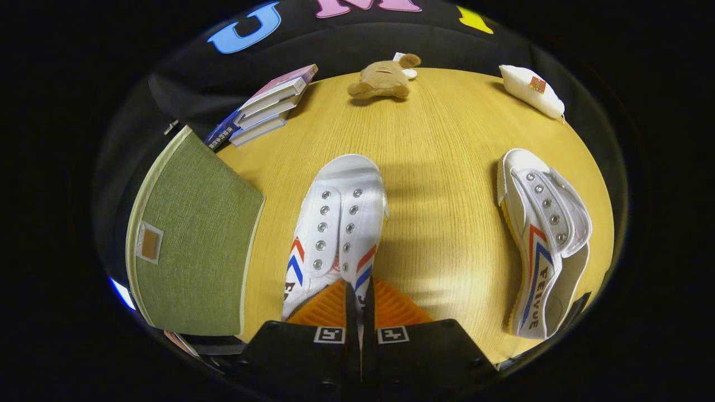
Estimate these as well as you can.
**How far is the wooden table at (442, 167) from where the picture was taken? Answer in mm. Reply in plain English. It may not be in the frame, in which case answer "N/A".**
The wooden table at (442, 167) sits 205mm from the camera.

**For this image, determine the depth of the point at (213, 174). Answer in mm. Reply in plain English.**
The distance between the lens and the point at (213, 174) is 158mm.

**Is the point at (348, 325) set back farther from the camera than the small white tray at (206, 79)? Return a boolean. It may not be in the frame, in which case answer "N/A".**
N/A

**If I drew a straight line from the brown plush toy at (384, 79) to the point at (273, 134), how long would it be? Answer in mm. Reply in plain English. It may not be in the frame, in which case answer "N/A".**
distance from the brown plush toy at (384, 79) to the point at (273, 134) is roughly 274mm

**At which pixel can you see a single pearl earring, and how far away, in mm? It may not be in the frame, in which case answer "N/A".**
N/A

